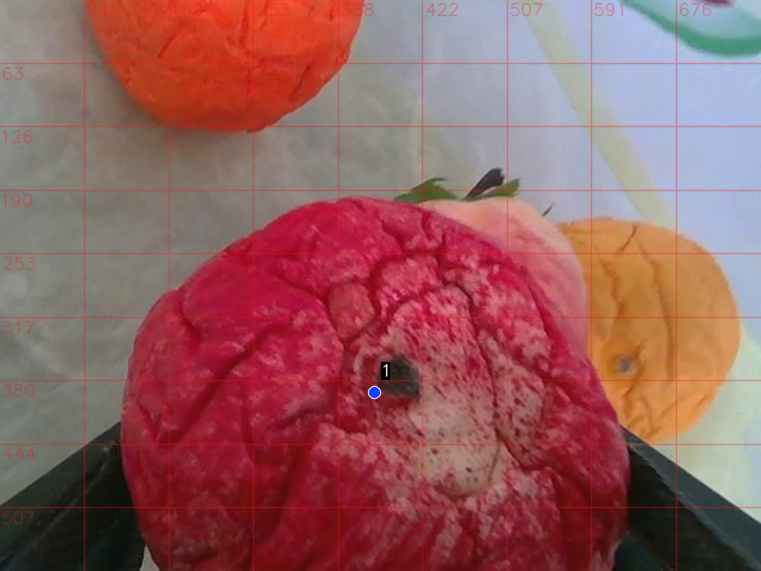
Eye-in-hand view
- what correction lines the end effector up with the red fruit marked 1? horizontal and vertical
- 0.1 centimeters to the right; 2.4 centimeters up
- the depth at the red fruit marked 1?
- 7.2 centimeters
